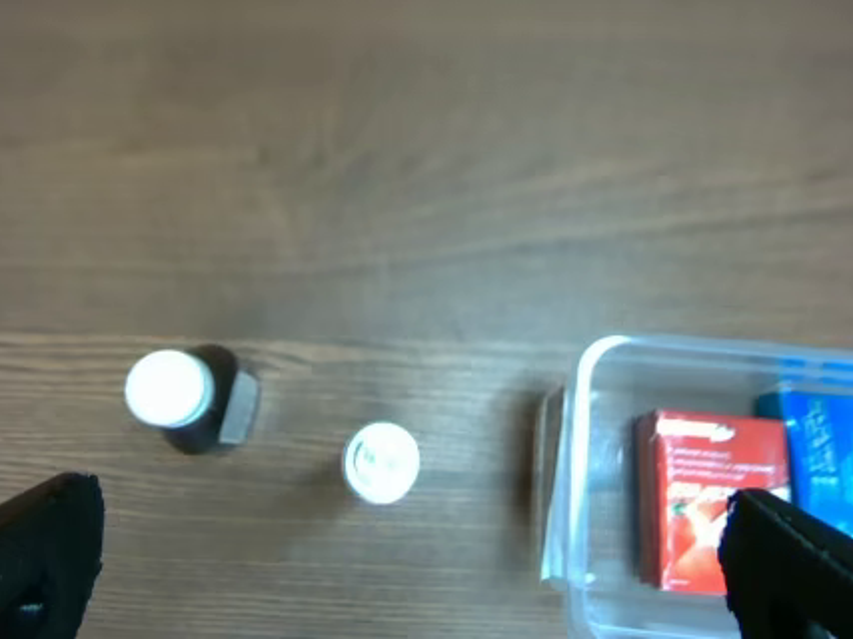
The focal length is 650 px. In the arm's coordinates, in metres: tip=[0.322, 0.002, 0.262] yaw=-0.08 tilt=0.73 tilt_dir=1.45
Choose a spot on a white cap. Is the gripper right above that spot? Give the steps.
White cap: pixel (382, 456)
Spot straight below the gripper: (385, 478)
Offset right in the picture: about -0.002 m
Offset up in the picture: about 0.011 m
Picture right, in the arm's axes = (cos(yaw), sin(yaw)) = (cos(-0.08), sin(-0.08)) = (0.997, -0.080)
Picture up, in the arm's axes = (-sin(yaw), cos(yaw)) = (0.080, 0.997)
Move = offset right * picture right + offset up * picture up = -0.002 * (0.997, -0.080) + 0.011 * (0.080, 0.997) = (-0.001, 0.011) m
New position = tip + move = (0.322, 0.002) + (-0.001, 0.011) = (0.321, 0.013) m
Length of the move = sqrt((-0.001)^2 + 0.011^2) = 0.011 m
Lined up (within 0.02 m)? 0.011 < 0.02, so yes
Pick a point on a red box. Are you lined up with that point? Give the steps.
Red box: pixel (712, 456)
Spot straight below the gripper: (385, 478)
Offset right in the picture: about 0.168 m
Offset up in the picture: about 0.012 m
Picture right, in the arm's axes = (cos(yaw), sin(yaw)) = (cos(-0.08), sin(-0.08)) = (0.997, -0.080)
Picture up, in the arm's axes = (-sin(yaw), cos(yaw)) = (0.080, 0.997)
Move = offset right * picture right + offset up * picture up = 0.168 * (0.997, -0.080) + 0.012 * (0.080, 0.997) = (0.168, -0.001) m
New position = tip + move = (0.322, 0.002) + (0.168, -0.001) = (0.490, 0.001) m
Length of the move = sqrt(0.168^2 + (-0.001)^2) = 0.168 m
Lined up (within 0.02 m)? 0.168 >= 0.02, so no
